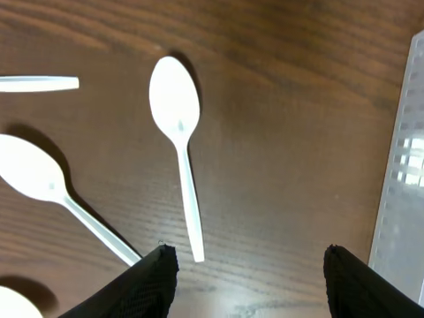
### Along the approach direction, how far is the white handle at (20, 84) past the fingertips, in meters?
around 0.154 m

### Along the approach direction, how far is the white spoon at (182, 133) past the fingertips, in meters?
around 0.147 m

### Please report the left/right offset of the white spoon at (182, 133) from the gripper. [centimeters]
left by 5.3 cm

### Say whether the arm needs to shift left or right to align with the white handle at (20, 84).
left

